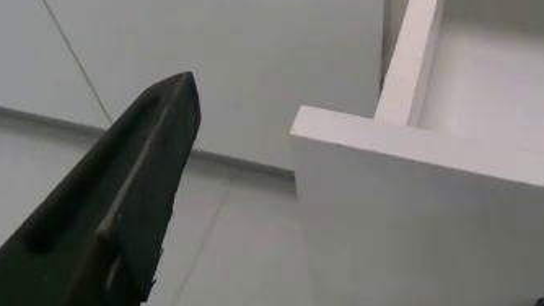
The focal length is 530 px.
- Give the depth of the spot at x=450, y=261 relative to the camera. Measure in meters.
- 0.269 meters
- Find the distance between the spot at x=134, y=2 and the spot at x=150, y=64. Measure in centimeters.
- 8.7 centimeters
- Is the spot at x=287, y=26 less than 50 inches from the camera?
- yes
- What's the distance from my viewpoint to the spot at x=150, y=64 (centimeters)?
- 62.1 centimeters
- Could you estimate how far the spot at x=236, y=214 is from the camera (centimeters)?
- 77.5 centimeters
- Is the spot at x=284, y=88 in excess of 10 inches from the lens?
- yes
